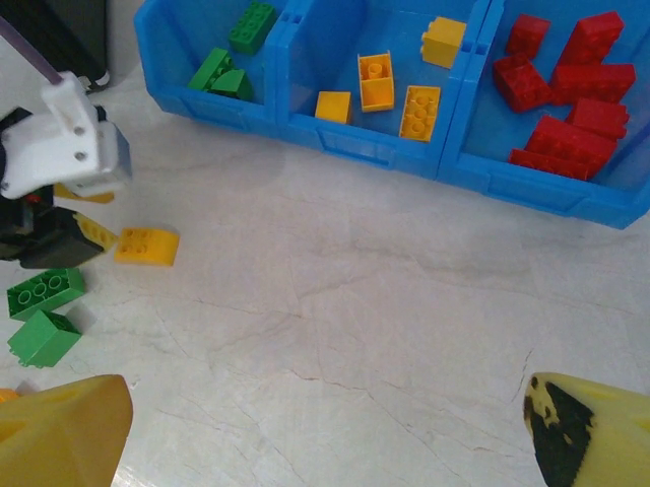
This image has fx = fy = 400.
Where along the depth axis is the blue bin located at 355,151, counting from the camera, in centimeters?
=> 36.7
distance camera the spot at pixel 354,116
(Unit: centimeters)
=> 41.9
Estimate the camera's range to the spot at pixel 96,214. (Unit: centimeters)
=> 42.9
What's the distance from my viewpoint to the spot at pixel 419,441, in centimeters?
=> 30.3
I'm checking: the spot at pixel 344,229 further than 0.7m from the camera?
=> no
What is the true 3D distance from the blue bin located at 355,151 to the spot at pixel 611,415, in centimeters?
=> 32.0
